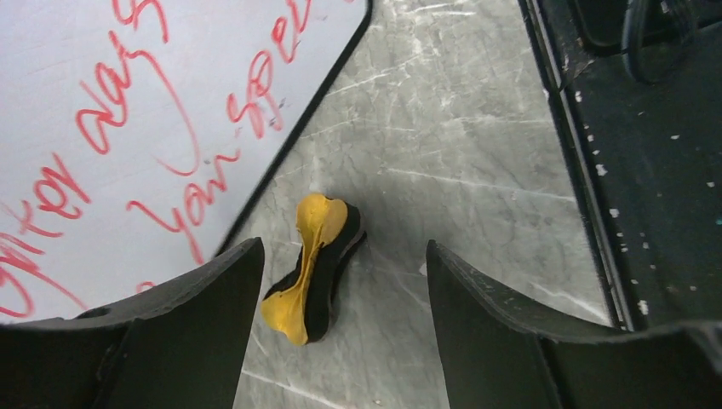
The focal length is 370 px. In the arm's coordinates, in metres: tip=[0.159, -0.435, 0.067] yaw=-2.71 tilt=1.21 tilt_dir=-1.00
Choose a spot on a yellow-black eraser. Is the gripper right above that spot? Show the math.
Yellow-black eraser: at (313, 266)
Where the gripper would land: (381, 266)
Offset right in the image: about -0.025 m
Offset up in the image: about -0.003 m
Image right, in the arm's axes = (cos(yaw), sin(yaw)) = (cos(-2.71), sin(-2.71)) = (-0.908, -0.418)
Image up, in the arm's axes = (-sin(yaw), cos(yaw)) = (0.418, -0.908)
Move = offset right * image right + offset up * image up = -0.025 * (-0.908, -0.418) + (-0.003) * (0.418, -0.908) = (0.021, 0.013) m
Target = tip + move = (0.159, -0.435) + (0.021, 0.013) = (0.180, -0.422) m
Length of the move = sqrt(0.021^2 + 0.013^2) = 0.025 m
Lined up (within 0.02 m)? 0.025 >= 0.02, so no
